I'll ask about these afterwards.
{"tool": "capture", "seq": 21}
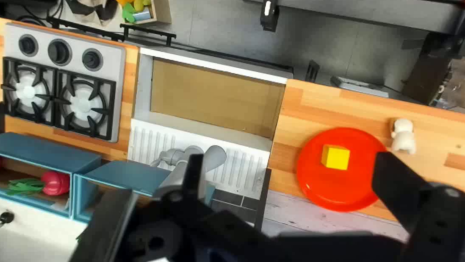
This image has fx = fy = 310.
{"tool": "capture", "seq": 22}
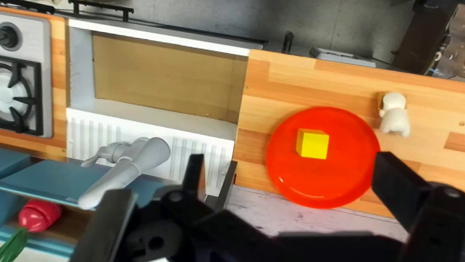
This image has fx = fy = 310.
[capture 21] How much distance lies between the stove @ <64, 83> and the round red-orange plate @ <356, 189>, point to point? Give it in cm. 69.7
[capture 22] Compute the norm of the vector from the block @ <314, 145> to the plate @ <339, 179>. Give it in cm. 9.0
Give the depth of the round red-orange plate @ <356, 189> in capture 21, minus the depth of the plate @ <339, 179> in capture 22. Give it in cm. 11.5
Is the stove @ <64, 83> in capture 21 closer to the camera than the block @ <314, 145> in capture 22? No
